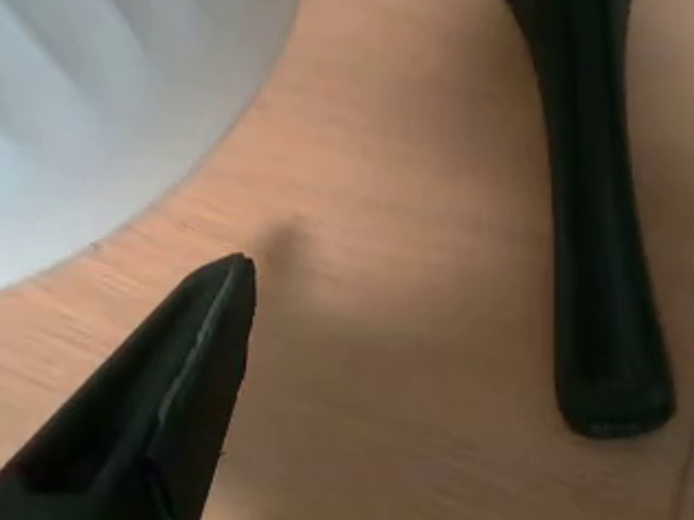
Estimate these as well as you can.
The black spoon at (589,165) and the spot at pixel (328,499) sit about 8.8 cm from each other.
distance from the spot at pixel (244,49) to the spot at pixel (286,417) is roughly 8.5 cm
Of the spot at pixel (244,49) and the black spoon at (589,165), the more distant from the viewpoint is the spot at pixel (244,49).
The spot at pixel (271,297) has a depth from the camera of 16.2 cm.
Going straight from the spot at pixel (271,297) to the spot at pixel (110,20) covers 6.1 cm.
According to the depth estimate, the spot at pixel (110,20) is 14.4 cm from the camera.
